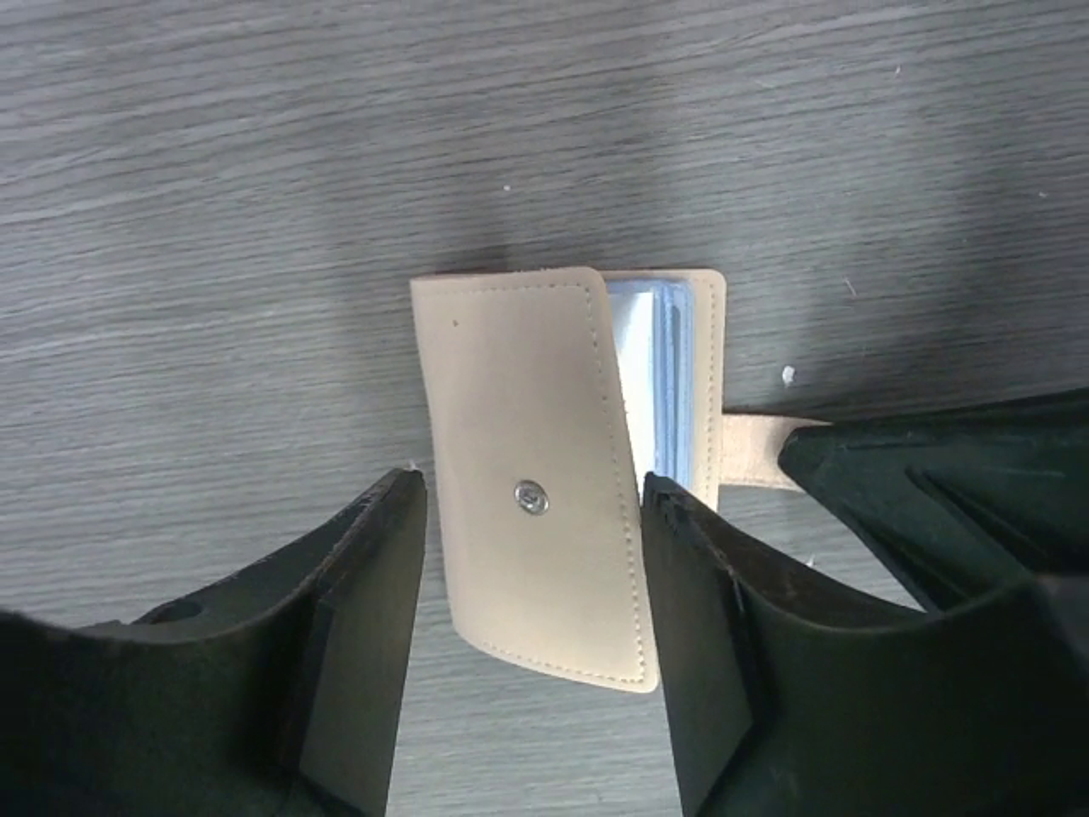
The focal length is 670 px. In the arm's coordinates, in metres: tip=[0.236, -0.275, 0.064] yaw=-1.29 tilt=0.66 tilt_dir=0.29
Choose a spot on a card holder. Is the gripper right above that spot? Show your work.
Card holder: pixel (535, 467)
Going straight down, the gripper lands at: (531, 483)
Error right in the image ≈ 0.000 m
Error up in the image ≈ 0.004 m
Image right, in the arm's axes = (cos(yaw), sin(yaw)) = (cos(-1.29), sin(-1.29)) = (0.277, -0.961)
Image up, in the arm's axes = (-sin(yaw), cos(yaw)) = (0.961, 0.277)
Move = error right · image right + error up · image up = 0.000 · (0.277, -0.961) + 0.004 · (0.961, 0.277) = (0.004, 0.001) m
New position = tip + move = (0.236, -0.275) + (0.004, 0.001) = (0.240, -0.274) m
Length of the move = √(0.004² + 0.001²) = 0.004 m
Lined up (within 0.02 m)? 0.004 < 0.02, so yes
